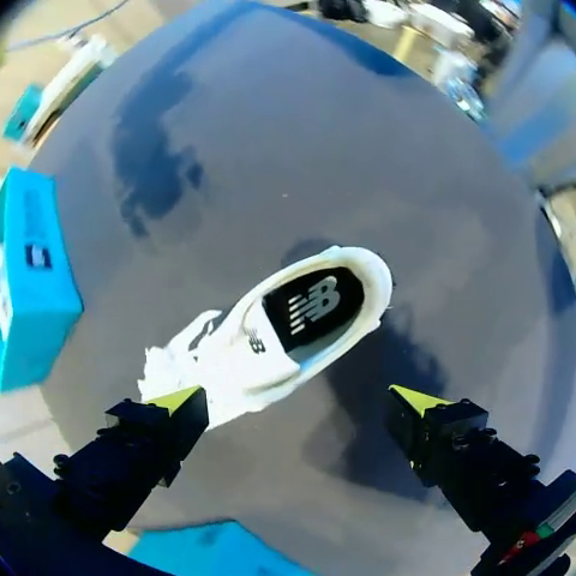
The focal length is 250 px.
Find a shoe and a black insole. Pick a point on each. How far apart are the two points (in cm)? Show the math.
Shoe: at (250, 353), depth ≈ 16.9 cm
Black insole: at (306, 309), depth ≈ 22.1 cm
Gap in the image plane ≈ 4.9 cm
Depth gap = 22.1 - 16.9 = 5.2 cm
Distance = sqrt(gap in the image plane^2 + depth gap^2) = sqrt(4.9^2 + 5.2^2) = 7.1 cm
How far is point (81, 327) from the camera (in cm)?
30.0
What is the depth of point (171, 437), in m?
0.067
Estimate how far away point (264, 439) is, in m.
0.263
